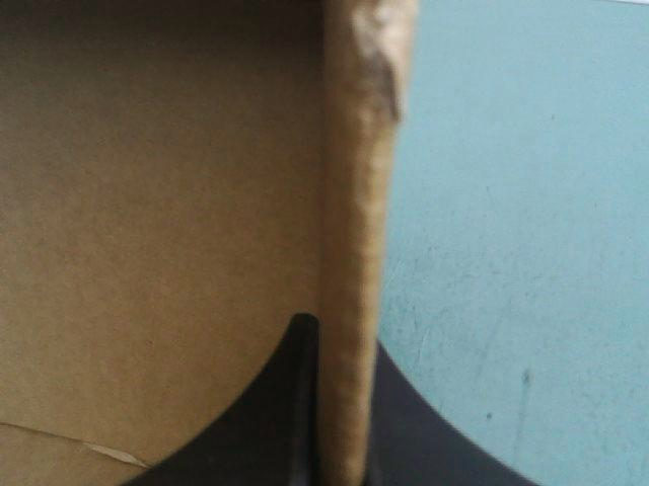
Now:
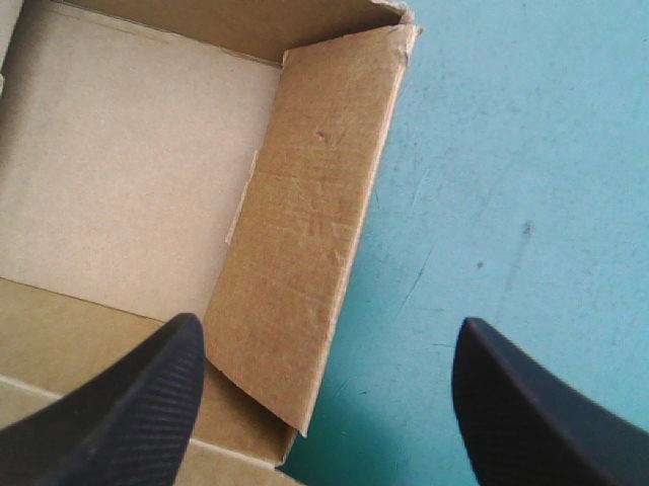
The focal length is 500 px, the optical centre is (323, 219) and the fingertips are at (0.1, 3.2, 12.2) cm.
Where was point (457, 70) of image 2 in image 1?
[440, 243]
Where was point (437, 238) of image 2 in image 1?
[445, 392]
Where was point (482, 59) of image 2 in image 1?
[459, 232]
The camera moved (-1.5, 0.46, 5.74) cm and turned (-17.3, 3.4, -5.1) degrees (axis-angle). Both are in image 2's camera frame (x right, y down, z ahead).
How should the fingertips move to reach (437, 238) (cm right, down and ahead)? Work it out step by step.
Same point in image 1: (445, 392)
Lens distortion: small
Corrected for the turn = (445, 392) rotated by (17.3, -3.4, 5.1) degrees = (400, 242)
Shift in x = 400 − 437 = -37 px
Pixels from centre = 400 − 323 = 77 px
Depth = (focal length × move right − pixels from centre × move ahead) ÷ shift = (500 × (-1.5) − 77 × 5.74) ÷ (-37) = (-750 − 441.98) ÷ (-37) = -1191.98 ÷ (-37) = 32.2 cm
Right of the camera = (x − centre x) × depth ÷ focal length = (437 − 323) × 32.2 ÷ 500 = 7.3 cm
Down from the camera = (y − centre y) × depth ÷ focal length = (238 − 219) × 32.2 ÷ 500 = 1.2 cm
From the fingertips = (right, down, depth) − fingertips = (7.3, 1.2, 32.2) − (0.1, 3.2, 12.2) = (7.2, -2.0, 20.0) cm
If I closed now, would that point be between the fingertips? no
